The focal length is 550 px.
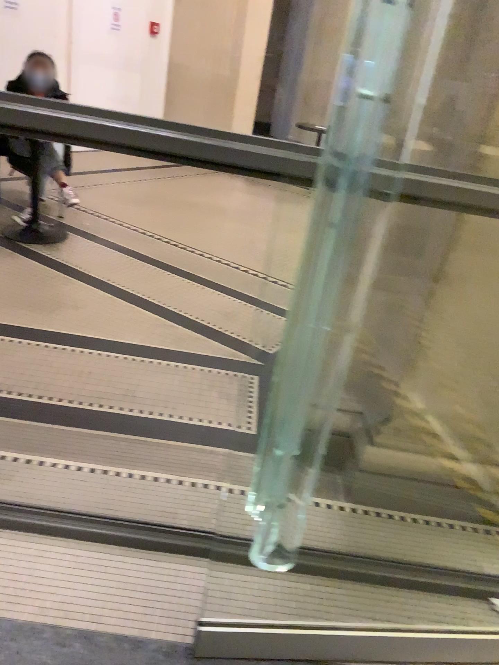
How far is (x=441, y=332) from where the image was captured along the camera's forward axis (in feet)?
5.80

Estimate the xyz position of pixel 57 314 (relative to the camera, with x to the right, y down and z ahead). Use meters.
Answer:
(-0.47, -0.03, 1.34)

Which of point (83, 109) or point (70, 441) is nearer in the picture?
point (83, 109)

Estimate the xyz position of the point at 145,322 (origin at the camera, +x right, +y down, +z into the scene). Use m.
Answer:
(-0.25, -0.01, 1.36)

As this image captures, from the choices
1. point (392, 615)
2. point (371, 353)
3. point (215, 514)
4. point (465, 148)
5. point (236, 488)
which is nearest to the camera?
point (392, 615)

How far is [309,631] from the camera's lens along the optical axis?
52.6 inches

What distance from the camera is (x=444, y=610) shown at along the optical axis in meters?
1.57

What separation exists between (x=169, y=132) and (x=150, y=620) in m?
1.18

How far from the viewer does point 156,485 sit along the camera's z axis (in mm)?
1852

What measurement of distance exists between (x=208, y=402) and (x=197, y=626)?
1.72 feet

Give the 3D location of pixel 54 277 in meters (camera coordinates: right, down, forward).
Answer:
(-0.47, -0.11, 1.33)

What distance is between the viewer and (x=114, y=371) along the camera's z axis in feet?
4.58

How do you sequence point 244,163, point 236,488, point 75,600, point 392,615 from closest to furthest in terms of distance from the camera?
point 244,163 → point 75,600 → point 392,615 → point 236,488

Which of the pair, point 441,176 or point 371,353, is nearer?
point 441,176

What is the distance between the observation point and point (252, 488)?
138 cm

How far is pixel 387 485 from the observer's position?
1.93 metres

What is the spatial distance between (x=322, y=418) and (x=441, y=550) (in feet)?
3.48

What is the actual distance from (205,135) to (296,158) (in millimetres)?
197

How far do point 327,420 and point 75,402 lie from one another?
2.36ft

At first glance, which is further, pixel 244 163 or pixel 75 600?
pixel 75 600

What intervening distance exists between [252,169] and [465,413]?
1.20 m

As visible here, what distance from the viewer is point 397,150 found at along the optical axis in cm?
126

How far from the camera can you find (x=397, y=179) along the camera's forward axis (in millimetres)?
1113
